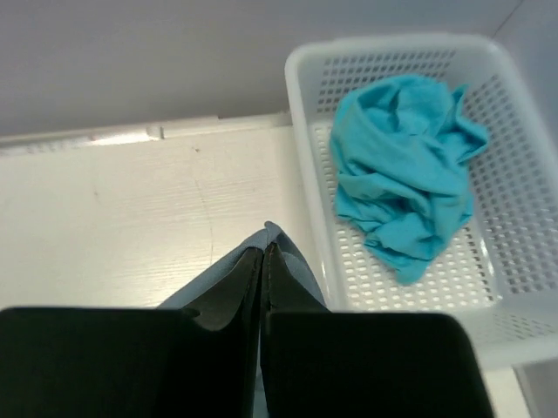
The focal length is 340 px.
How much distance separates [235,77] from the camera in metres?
0.407

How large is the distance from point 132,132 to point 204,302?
1.398ft

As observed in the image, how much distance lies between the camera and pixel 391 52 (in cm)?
38.9

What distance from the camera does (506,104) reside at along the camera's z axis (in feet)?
1.259

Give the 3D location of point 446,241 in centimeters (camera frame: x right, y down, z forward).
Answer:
(18.3, 3.0, 37.1)

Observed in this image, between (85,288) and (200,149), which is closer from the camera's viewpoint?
(85,288)

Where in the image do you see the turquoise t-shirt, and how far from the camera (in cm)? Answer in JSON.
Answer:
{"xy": [401, 192], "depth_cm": 34.1}

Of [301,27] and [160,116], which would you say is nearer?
[301,27]

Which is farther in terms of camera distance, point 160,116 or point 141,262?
point 160,116

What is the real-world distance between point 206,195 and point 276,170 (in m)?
0.095

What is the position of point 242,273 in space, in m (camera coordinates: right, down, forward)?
(-0.011, 0.018, 0.105)

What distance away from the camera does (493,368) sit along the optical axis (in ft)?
0.905

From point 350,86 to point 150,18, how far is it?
233mm

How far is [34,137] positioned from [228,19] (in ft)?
0.992

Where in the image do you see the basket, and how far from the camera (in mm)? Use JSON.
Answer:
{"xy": [392, 45], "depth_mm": 384}

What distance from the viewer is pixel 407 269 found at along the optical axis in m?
0.384

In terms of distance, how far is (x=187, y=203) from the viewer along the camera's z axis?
414 millimetres

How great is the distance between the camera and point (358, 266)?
1.311 ft

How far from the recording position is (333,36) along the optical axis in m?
0.372
